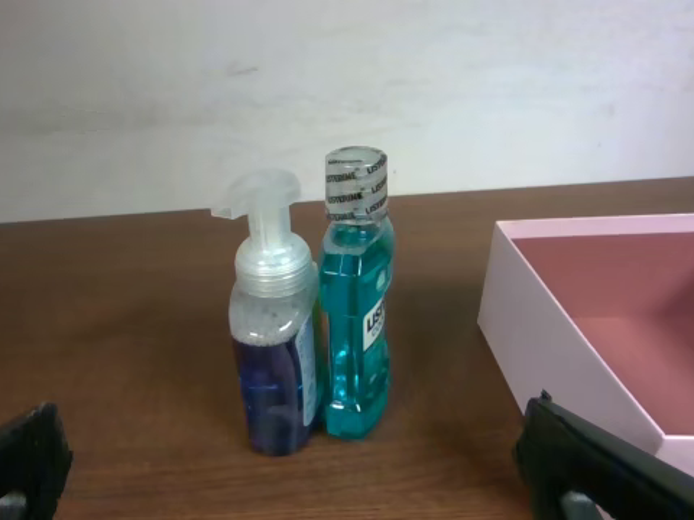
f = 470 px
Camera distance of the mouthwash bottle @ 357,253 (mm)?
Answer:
The mouthwash bottle @ 357,253 sits about 242 mm away.
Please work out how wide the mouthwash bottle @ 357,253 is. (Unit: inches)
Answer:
Probably around 1.4 in.
